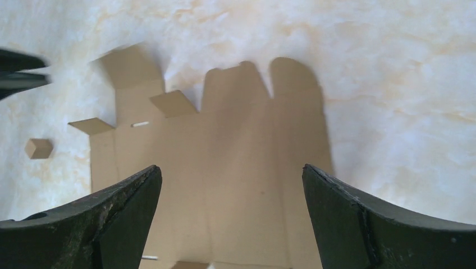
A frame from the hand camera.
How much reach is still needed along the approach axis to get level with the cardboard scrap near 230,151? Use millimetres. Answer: 83
